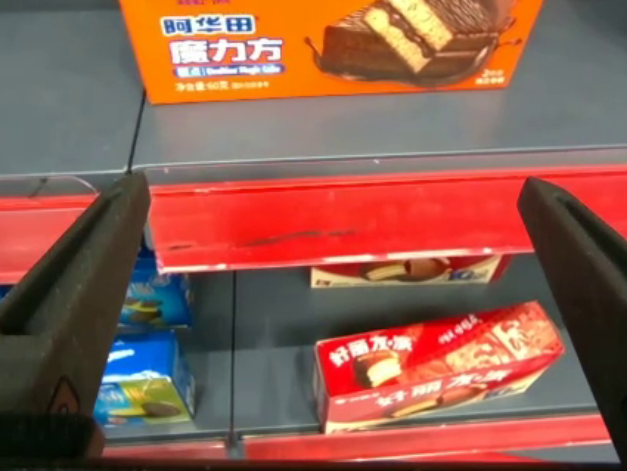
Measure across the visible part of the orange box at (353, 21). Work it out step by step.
Physical span: about 17.2 cm
Endpoints: (126, 21), (533, 21)
Apparent span = 533 - 126 = 407 px
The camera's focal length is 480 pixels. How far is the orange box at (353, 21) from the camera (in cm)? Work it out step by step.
Distance = focal length * physical span / apparent span = 480 * 17.2 / 407 = 20.3 cm
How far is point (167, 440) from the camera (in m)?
0.50
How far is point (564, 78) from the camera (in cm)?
24.3
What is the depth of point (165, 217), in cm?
20.2
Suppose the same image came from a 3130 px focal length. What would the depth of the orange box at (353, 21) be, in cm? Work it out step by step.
Distance = focal length * physical span / apparent span = 3130 * 17.2 / 407 = 132.3 cm
